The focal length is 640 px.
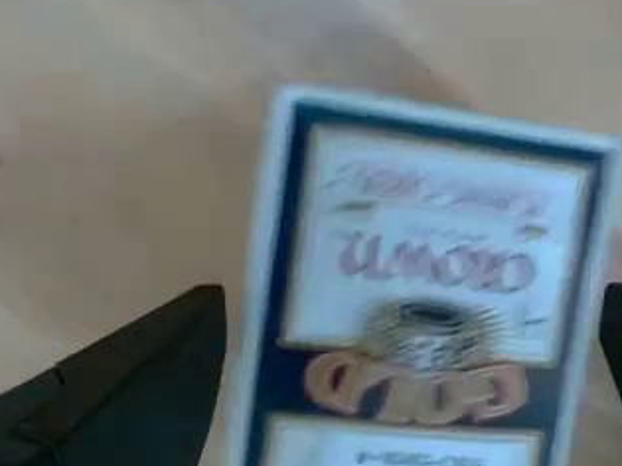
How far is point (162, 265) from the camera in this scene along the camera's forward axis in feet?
0.423

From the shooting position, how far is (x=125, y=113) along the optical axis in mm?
123

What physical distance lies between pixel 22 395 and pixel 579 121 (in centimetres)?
11.6

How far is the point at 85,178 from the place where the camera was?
0.125 m

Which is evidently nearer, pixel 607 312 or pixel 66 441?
pixel 66 441

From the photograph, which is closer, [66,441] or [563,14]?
[66,441]

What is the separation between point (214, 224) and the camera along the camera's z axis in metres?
0.129

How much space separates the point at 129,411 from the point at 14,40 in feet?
0.259

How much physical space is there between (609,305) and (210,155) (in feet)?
0.254

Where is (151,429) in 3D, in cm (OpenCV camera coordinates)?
(-1.9, 2.3, 7.9)

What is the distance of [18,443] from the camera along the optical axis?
0.060 metres

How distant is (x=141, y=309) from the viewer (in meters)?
0.130

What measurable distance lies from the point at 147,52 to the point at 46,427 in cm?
7.9

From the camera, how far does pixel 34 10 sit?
118mm

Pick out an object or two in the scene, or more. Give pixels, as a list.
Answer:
- small carton (419, 322)

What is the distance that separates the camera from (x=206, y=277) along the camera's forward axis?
13.0 cm

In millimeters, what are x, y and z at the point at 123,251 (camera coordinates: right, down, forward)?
(-36, 3, 128)

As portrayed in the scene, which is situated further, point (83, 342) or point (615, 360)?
point (83, 342)
